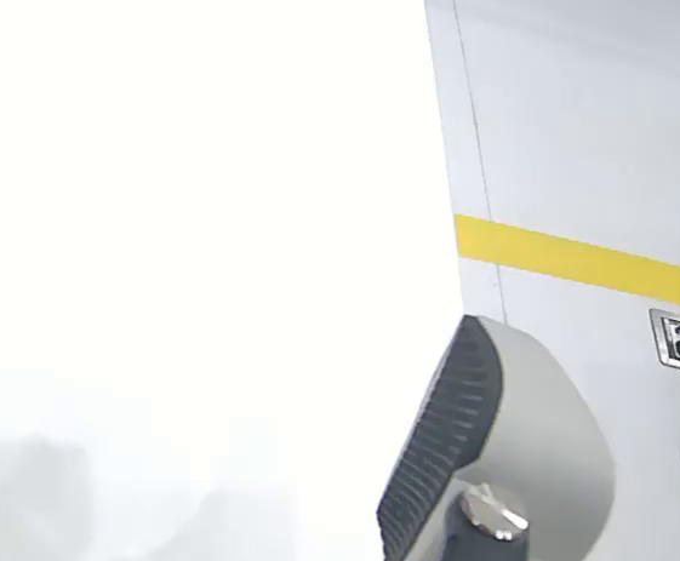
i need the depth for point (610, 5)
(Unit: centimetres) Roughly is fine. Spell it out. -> One hundred eighty-eight centimetres
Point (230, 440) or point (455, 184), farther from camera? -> Point (455, 184)
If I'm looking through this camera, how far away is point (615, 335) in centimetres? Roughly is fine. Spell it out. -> One hundred nineteen centimetres
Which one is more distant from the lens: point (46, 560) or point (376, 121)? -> Point (376, 121)
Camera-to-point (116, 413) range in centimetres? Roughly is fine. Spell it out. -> Nineteen centimetres
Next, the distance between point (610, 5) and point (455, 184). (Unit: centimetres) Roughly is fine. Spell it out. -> One hundred two centimetres
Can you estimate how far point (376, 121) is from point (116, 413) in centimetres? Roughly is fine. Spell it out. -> Nineteen centimetres
